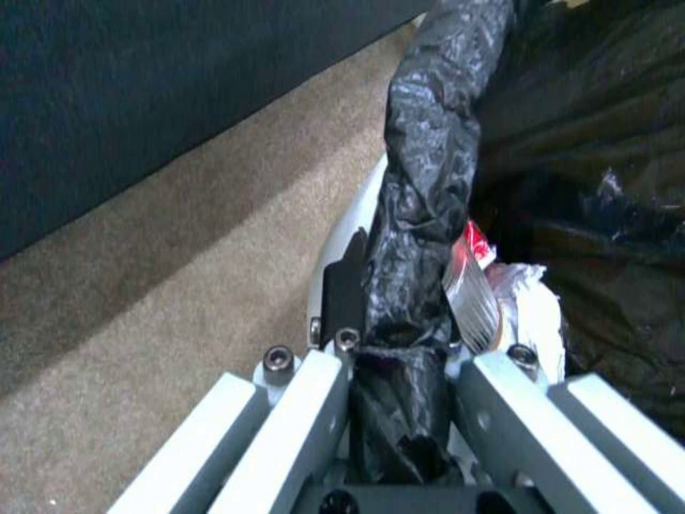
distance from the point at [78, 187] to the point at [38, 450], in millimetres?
I'd say 242 mm.
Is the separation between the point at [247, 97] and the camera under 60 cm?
yes
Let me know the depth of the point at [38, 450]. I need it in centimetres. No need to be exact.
Close to 32 cm.
